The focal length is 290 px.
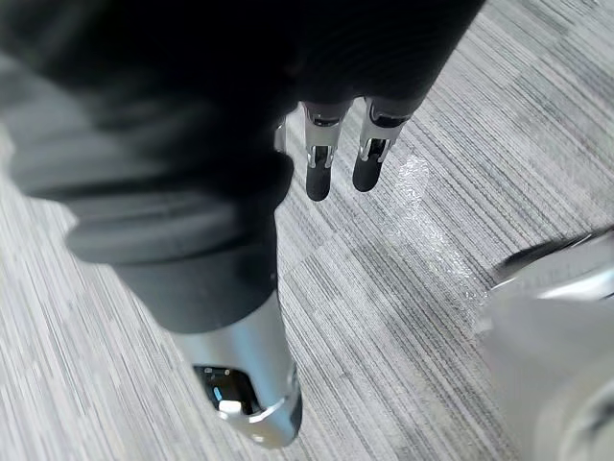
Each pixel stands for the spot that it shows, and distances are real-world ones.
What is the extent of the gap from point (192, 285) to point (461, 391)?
58.1cm

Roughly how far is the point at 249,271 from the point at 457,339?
0.55 meters

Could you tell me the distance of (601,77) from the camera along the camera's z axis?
0.50m

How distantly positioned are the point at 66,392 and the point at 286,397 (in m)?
1.07

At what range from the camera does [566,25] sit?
21.43 inches

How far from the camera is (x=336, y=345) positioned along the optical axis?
1.874 feet

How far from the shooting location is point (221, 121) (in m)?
0.05

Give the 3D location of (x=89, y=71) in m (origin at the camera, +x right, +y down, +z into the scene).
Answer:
(-0.031, -0.025, 0.043)

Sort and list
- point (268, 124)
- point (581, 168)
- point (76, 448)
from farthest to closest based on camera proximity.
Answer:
point (76, 448) > point (581, 168) > point (268, 124)

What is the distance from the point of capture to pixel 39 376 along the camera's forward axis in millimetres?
887

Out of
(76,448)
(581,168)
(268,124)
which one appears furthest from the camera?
(76,448)

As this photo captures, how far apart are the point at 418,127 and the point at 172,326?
2.100 ft

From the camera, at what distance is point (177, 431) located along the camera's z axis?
69.8 cm

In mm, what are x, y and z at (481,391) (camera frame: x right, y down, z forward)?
(304, 249, 486)

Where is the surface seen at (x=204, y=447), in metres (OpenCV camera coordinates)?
(-0.215, 0.469, 0.667)

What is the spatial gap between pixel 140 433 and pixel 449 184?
36.12 inches

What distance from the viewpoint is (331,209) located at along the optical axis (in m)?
0.63

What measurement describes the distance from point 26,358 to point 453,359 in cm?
122.5

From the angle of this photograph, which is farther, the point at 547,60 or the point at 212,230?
the point at 547,60

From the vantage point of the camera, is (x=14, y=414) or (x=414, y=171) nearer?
(x=414, y=171)

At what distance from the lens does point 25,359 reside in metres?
0.92

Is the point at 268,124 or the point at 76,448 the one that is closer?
the point at 268,124

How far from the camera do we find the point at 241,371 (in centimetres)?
8.2
